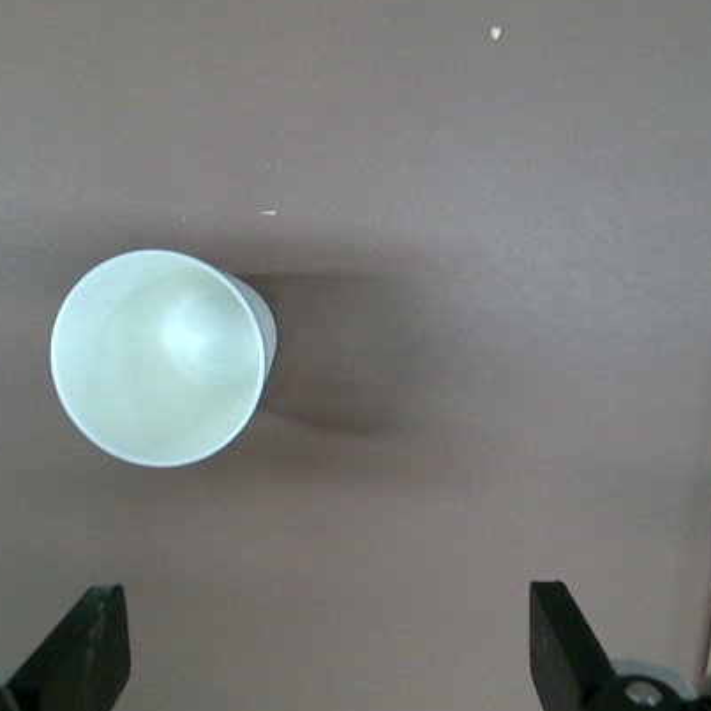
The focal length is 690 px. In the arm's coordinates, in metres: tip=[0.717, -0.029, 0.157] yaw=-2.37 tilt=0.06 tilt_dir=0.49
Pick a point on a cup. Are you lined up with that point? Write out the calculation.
Cup: at (163, 341)
Going straight down, the gripper lands at: (367, 439)
Offset right in the picture ≈ -0.093 m
Offset up in the picture ≈ 0.048 m
Picture right, in the arm's axes = (cos(yaw), sin(yaw)) = (cos(-2.37), sin(-2.37)) = (-0.717, -0.697)
Picture up, in the arm's axes = (-sin(yaw), cos(yaw)) = (0.697, -0.717)
Move = offset right · picture right + offset up · picture up = -0.093 · (-0.717, -0.697) + 0.048 · (0.697, -0.717) = (0.100, 0.030) m
Target = tip + move = (0.717, -0.029) + (0.100, 0.030) = (0.817, 0.001) m
Distance to move = √(0.100² + 0.030²) = 0.104 m
Lined up (within 0.02 m)? 0.104 ≥ 0.02, so no
